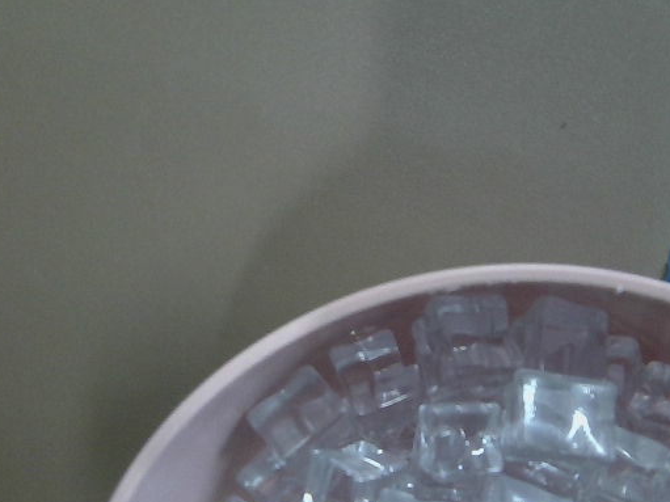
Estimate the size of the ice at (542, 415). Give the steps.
Real span ≈ 2.6 cm
Edges: (503, 414), (613, 418)
Apparent span = √((613 - 503)² + (418 - 414)²) = 110 px
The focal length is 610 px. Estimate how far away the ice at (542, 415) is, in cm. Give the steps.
Distance = focal length × real span / apparent span = 610 × 2.6 / 110 = 14.4 cm
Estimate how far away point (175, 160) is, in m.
0.218
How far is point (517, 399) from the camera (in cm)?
14.9
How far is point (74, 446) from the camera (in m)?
0.235
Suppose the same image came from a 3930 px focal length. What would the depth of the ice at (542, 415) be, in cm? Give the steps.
Distance = focal length × real span / apparent span = 3930 × 2.6 / 110 = 92.9 cm
